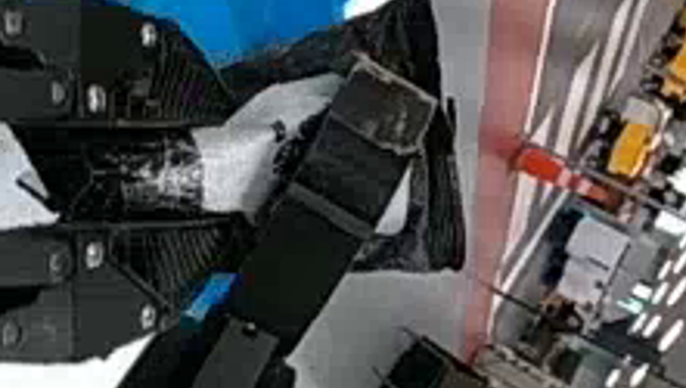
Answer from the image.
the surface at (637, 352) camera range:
23.8 ft.
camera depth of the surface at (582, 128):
22.1 ft.
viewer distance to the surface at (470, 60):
11.0 ft.
